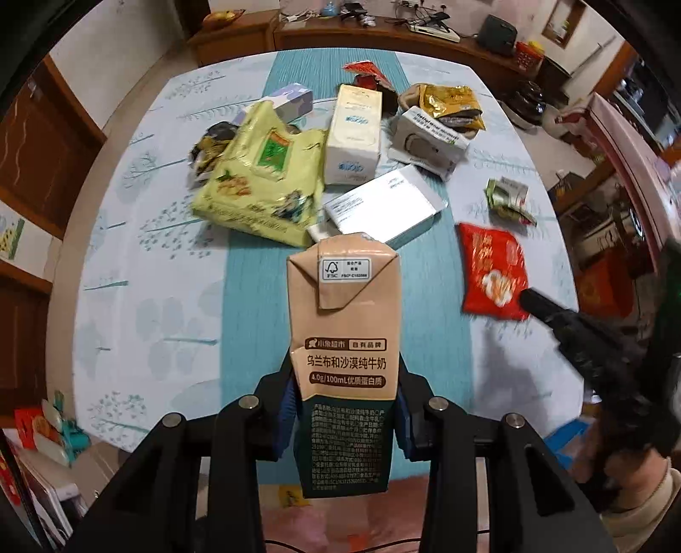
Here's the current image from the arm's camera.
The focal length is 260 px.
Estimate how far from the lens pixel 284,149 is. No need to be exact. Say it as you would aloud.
twenty-four centimetres

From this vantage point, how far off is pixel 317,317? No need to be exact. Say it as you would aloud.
eight centimetres

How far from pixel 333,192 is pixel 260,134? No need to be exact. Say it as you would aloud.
ten centimetres

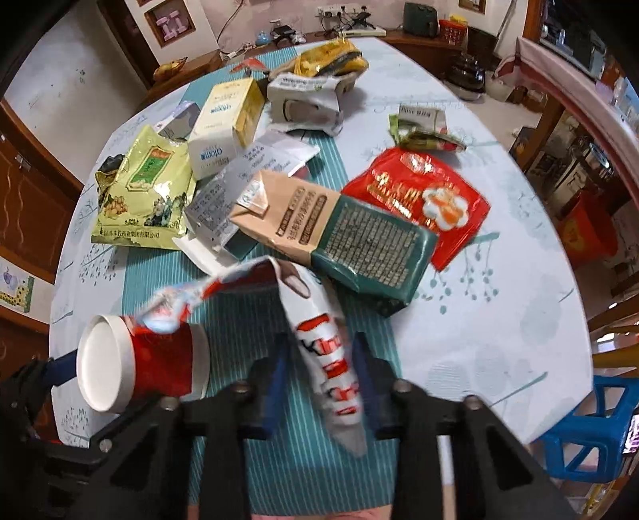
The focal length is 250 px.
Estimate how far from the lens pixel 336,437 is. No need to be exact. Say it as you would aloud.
twelve centimetres

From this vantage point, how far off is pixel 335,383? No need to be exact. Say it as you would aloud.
nine centimetres

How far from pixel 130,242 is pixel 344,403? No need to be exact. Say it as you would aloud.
twenty-two centimetres

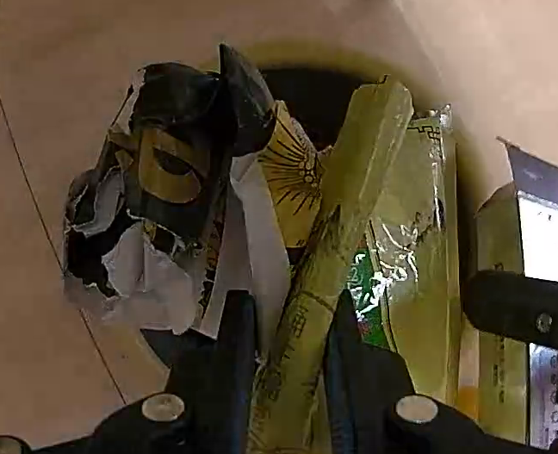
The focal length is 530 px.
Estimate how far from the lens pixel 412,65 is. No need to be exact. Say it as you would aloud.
fifty-five centimetres

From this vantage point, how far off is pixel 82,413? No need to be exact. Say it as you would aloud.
fifty-two centimetres

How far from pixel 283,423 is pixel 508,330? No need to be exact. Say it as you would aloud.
seven centimetres

